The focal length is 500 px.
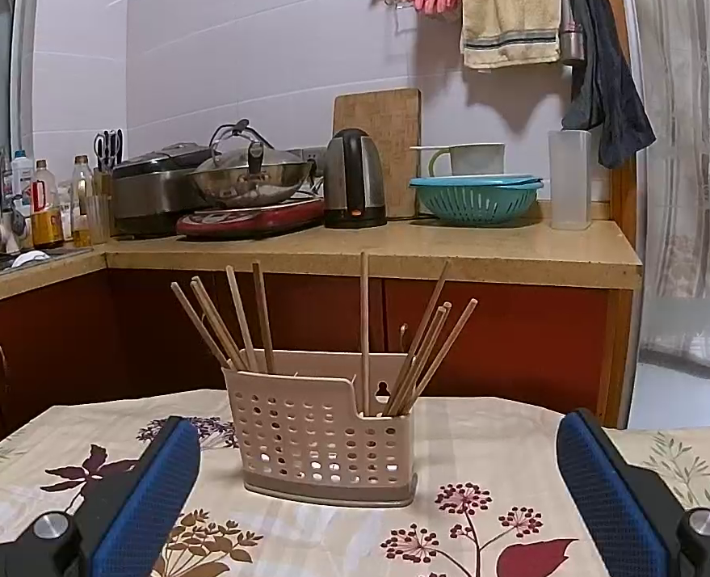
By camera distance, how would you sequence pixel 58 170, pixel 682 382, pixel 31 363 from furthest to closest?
pixel 58 170
pixel 682 382
pixel 31 363

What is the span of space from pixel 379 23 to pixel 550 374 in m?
1.060

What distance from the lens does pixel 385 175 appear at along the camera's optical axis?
1.283 metres

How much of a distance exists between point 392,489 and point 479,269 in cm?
37.7

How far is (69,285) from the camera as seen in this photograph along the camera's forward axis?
3.320ft

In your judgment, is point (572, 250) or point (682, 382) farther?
point (682, 382)

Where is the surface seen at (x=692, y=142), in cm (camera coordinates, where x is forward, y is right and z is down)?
(117.7, 99.8, -43.7)

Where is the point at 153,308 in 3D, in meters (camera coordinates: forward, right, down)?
(1.070, -0.463, 0.045)

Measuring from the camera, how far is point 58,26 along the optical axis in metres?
1.380

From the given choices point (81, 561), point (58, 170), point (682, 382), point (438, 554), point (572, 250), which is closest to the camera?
point (81, 561)

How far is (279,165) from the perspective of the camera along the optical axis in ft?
3.669

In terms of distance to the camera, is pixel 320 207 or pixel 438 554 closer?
pixel 438 554

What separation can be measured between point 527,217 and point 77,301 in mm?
1108

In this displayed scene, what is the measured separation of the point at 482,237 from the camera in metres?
0.900

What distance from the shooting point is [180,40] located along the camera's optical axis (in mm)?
1557

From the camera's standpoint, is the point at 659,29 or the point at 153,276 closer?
the point at 153,276

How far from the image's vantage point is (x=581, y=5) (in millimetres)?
946

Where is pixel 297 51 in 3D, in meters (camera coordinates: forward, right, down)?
(1.385, -0.180, -0.721)

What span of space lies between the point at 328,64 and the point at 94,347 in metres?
1.009

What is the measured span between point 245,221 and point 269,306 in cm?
22.8

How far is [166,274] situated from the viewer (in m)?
1.024

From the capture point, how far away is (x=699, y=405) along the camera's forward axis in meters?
1.295

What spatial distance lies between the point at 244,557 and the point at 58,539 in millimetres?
391
